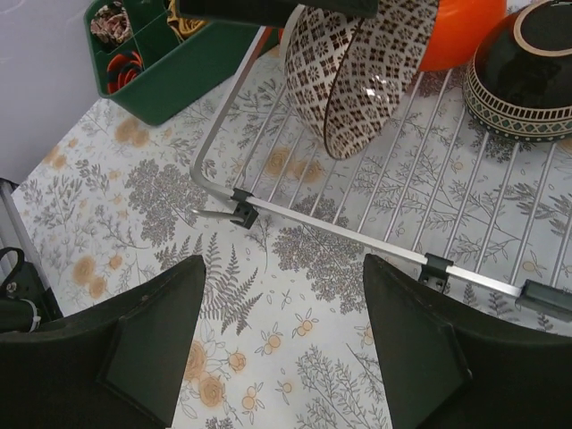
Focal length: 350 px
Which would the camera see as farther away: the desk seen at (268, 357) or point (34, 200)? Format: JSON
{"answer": "point (34, 200)"}
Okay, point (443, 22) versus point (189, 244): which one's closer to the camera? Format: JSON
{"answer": "point (443, 22)"}
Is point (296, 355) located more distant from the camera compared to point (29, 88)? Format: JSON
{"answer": false}
